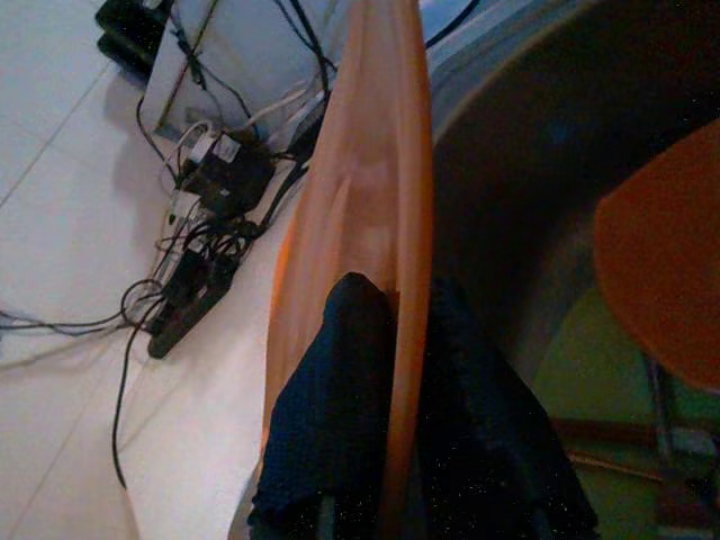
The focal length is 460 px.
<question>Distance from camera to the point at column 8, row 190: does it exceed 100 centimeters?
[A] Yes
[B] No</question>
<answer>[B] No</answer>
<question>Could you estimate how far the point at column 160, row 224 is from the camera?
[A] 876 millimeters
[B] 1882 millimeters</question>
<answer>[A] 876 millimeters</answer>
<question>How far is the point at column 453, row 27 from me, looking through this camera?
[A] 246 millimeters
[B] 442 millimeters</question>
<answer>[B] 442 millimeters</answer>
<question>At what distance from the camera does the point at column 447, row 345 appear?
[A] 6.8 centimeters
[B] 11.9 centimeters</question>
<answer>[A] 6.8 centimeters</answer>
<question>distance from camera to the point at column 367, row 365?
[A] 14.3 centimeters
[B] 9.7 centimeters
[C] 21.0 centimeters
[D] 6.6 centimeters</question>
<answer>[D] 6.6 centimeters</answer>
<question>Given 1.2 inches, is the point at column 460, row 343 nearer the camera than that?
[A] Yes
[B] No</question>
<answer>[B] No</answer>
